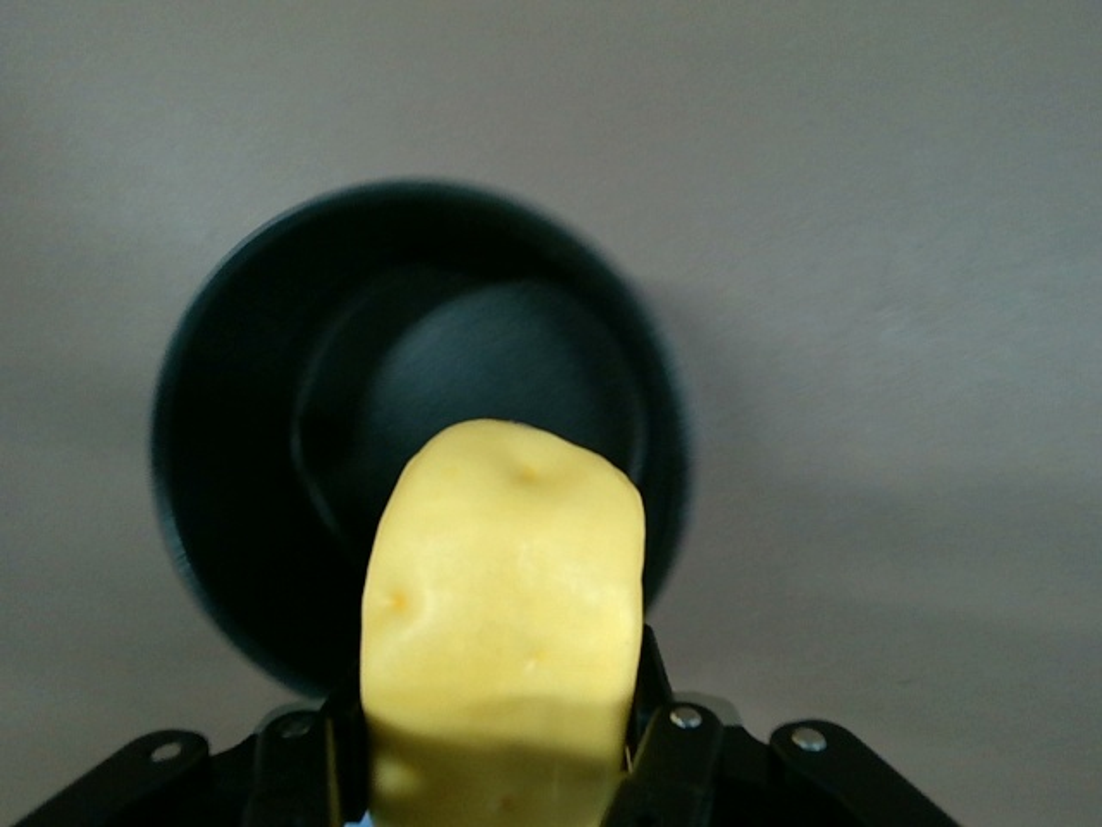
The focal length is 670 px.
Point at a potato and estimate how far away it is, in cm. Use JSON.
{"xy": [503, 593], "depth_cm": 12.1}
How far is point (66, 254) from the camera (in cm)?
30.4
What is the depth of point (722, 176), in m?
0.272
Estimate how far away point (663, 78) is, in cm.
27.2
